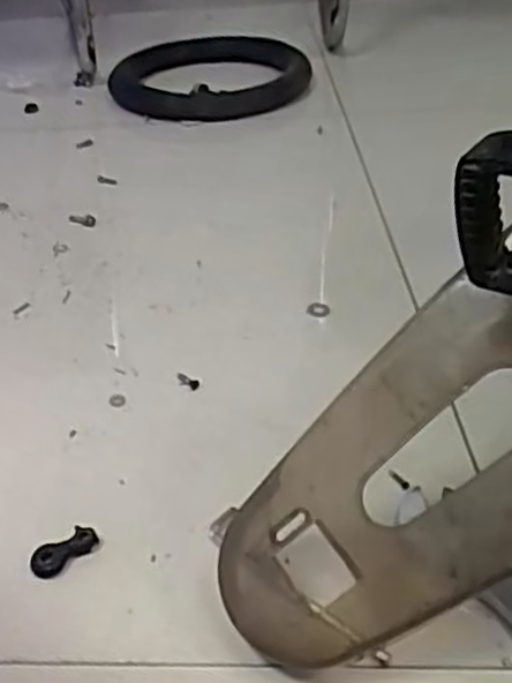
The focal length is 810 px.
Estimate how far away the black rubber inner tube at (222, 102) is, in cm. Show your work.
Edges: (108, 77), (312, 77)
True size ~ 29.7 cm
Size in pixels = 312 - 108 = 204 px
Depth = focal length * true size / size in pixels = 810 * 29.7 / 204 = 117.9 cm
